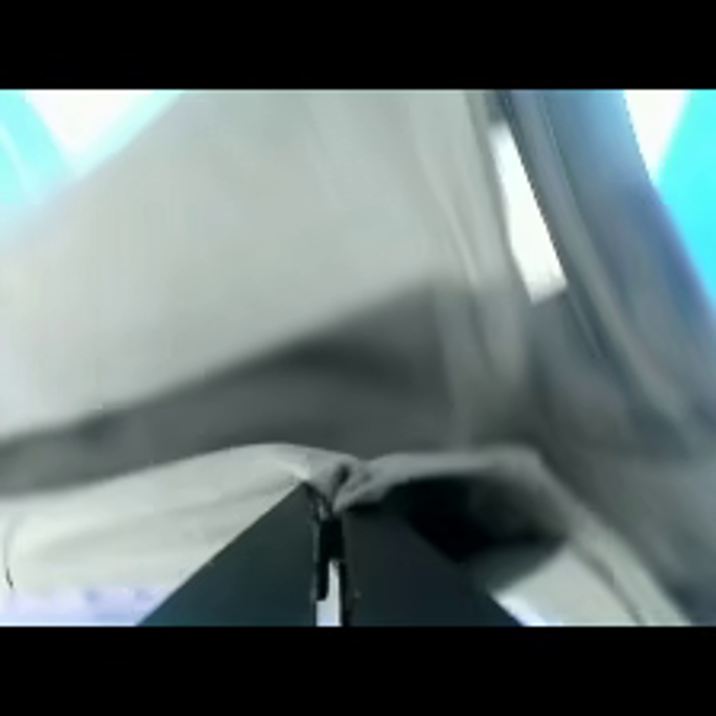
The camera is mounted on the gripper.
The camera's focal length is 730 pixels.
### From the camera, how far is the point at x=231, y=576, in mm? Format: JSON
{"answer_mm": 112}

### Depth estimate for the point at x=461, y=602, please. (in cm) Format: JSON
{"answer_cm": 10.5}

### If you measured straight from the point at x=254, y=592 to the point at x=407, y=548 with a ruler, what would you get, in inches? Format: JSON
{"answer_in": 1.2}

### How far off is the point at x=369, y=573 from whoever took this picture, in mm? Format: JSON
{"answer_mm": 117}

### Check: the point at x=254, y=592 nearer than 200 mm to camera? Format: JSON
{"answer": true}

